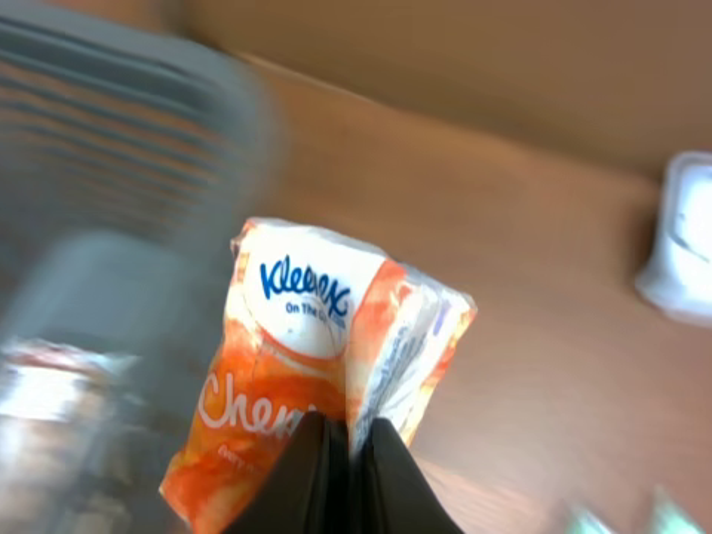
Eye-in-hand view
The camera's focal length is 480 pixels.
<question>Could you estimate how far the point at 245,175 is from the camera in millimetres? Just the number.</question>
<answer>554</answer>
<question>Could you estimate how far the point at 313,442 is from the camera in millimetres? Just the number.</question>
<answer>79</answer>
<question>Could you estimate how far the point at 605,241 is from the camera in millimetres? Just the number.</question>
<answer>517</answer>
